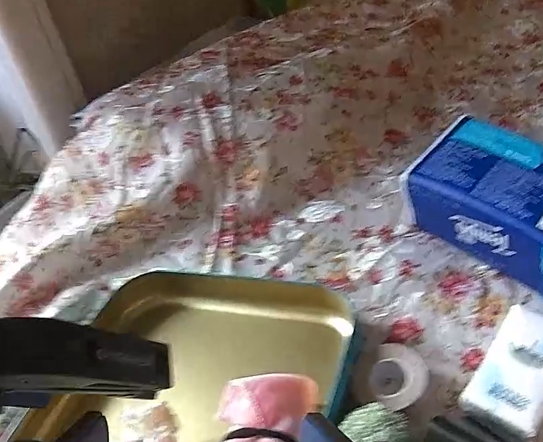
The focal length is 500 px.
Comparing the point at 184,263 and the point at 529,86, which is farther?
the point at 529,86

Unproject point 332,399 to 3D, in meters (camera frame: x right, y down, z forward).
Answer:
(0.036, 0.100, 0.272)

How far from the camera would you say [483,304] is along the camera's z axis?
331mm

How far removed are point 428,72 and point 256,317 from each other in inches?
14.43

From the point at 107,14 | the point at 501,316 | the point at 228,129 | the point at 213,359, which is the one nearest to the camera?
the point at 501,316

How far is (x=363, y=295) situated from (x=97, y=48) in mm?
484

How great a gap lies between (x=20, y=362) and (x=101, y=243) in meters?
0.341

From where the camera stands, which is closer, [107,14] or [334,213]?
[334,213]

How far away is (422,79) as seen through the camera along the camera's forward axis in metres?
0.548

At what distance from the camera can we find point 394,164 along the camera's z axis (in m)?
0.469

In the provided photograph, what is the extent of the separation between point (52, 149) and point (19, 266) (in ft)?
0.708

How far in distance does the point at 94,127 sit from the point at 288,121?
21.3 centimetres

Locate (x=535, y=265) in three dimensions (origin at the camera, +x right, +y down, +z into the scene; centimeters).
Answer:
(17.9, 2.3, 30.7)

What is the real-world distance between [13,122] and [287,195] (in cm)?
51.2

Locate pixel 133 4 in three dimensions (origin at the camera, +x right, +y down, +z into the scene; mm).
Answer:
(-183, -312, 647)

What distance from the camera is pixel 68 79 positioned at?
0.596 m

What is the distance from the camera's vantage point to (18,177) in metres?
0.729

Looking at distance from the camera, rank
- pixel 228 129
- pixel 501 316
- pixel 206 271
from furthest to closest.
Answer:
pixel 228 129
pixel 206 271
pixel 501 316

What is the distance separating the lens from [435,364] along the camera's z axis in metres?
0.313

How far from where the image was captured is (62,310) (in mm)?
415

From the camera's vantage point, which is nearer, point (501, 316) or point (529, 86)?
point (501, 316)

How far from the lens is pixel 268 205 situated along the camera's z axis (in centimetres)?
46.1

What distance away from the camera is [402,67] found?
0.547 metres
